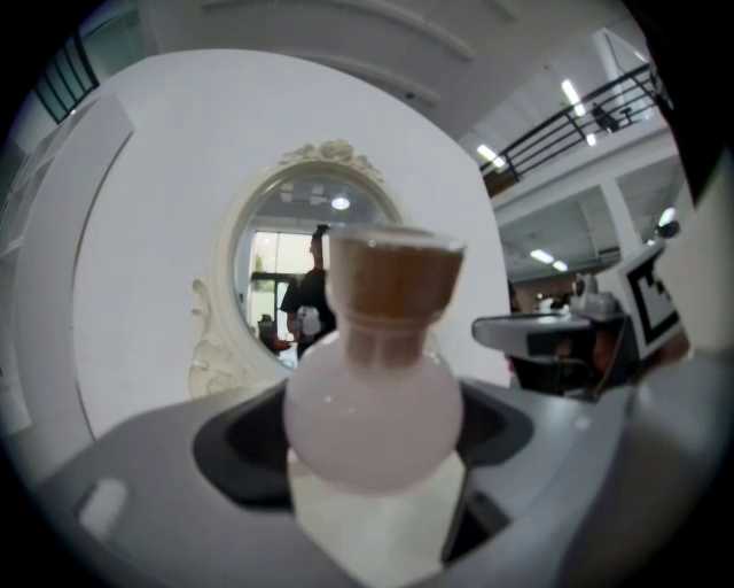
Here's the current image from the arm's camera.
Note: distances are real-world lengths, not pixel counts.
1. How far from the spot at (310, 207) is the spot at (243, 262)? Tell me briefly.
Looks like 21.6 centimetres.
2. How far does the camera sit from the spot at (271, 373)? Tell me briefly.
Approximately 31.5 centimetres.
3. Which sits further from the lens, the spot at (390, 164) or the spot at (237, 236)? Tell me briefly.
It's the spot at (390, 164).
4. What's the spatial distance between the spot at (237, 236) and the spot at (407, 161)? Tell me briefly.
Approximately 62.9 centimetres.
